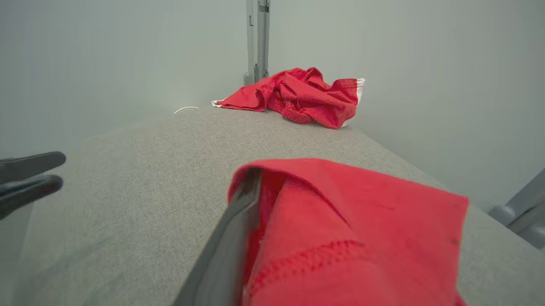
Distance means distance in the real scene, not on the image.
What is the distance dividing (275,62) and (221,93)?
284mm

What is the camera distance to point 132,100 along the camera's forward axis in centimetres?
72.2

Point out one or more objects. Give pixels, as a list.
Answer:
- bunched garment (361, 220)

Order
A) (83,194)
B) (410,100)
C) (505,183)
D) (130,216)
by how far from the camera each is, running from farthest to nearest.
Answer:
(410,100) > (505,183) > (83,194) > (130,216)

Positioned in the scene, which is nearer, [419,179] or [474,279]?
[474,279]

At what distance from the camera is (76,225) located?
8.56 inches

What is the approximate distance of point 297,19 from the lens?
29.61 inches

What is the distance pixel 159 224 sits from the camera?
8.41 inches

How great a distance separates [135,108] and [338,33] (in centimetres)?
73.3

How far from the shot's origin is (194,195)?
0.242m

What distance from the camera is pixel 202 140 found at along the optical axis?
1.076ft

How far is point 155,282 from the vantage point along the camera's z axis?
173 millimetres

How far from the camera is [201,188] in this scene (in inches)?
9.84

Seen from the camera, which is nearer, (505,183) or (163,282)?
(163,282)

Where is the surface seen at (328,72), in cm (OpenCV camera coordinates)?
(19.4, -27.8, 71.8)

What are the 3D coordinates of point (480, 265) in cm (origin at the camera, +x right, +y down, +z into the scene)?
(19.9, 10.7, 18.9)

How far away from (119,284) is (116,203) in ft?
0.315

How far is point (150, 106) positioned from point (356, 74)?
722mm
